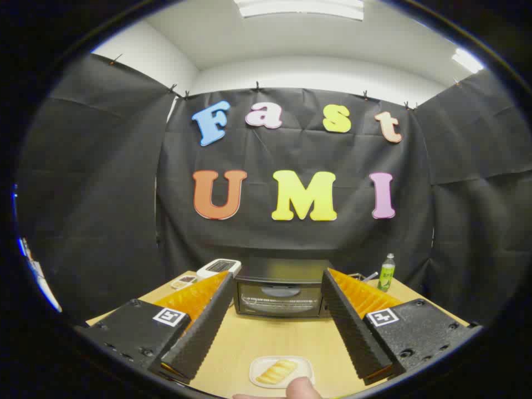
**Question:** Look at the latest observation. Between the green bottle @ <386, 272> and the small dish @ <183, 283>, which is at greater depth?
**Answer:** the small dish

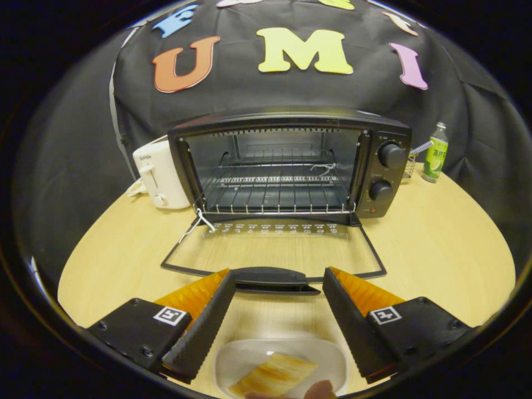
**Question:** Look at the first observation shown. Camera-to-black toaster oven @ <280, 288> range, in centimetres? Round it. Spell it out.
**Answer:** forty-five centimetres

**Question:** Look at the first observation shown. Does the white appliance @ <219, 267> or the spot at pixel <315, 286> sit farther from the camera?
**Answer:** the white appliance @ <219, 267>

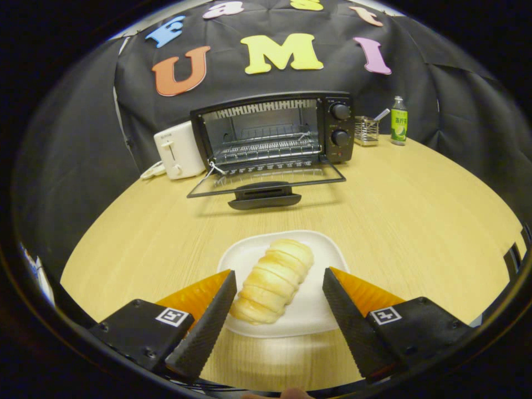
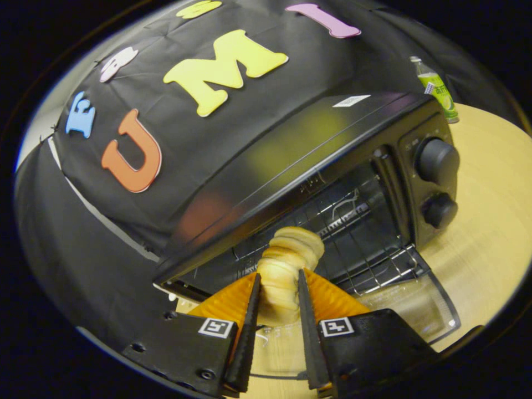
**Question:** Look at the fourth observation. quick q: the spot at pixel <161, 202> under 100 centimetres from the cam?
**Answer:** yes

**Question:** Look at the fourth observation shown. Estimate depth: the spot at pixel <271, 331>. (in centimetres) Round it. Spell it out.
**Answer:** nineteen centimetres

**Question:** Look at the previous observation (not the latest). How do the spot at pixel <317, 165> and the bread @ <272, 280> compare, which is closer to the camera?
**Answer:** the bread @ <272, 280>

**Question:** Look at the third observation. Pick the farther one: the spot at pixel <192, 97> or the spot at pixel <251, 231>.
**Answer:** the spot at pixel <192, 97>

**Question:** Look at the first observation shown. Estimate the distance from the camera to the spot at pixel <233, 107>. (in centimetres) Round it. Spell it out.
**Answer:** one hundred five centimetres

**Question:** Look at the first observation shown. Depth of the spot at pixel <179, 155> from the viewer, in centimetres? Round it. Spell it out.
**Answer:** ninety-seven centimetres

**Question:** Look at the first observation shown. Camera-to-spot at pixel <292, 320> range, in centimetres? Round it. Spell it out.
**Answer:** forty-five centimetres

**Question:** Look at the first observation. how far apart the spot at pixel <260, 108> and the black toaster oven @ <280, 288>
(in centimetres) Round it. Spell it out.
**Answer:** one hundred sixteen centimetres

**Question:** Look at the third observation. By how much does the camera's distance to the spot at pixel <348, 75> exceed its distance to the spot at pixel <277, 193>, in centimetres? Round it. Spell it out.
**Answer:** twenty-eight centimetres

